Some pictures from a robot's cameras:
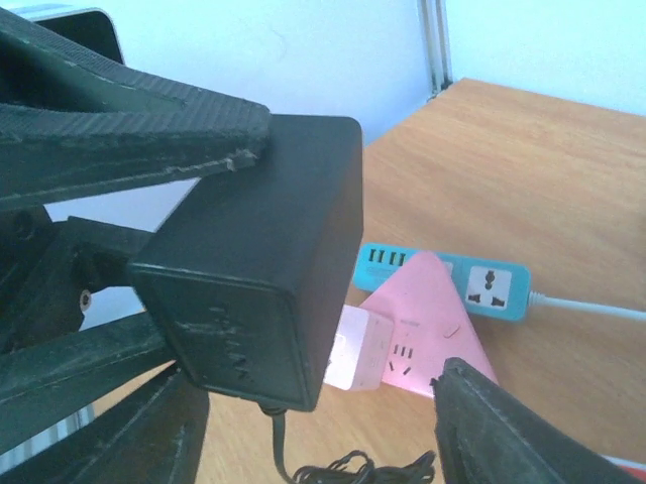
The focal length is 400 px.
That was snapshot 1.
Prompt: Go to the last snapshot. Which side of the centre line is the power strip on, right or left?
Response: right

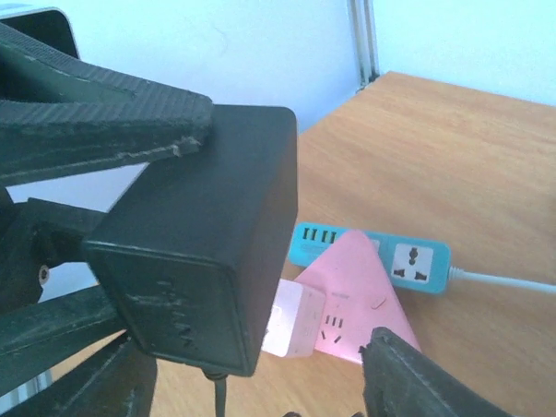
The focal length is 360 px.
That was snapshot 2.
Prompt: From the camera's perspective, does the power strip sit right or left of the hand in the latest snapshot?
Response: right

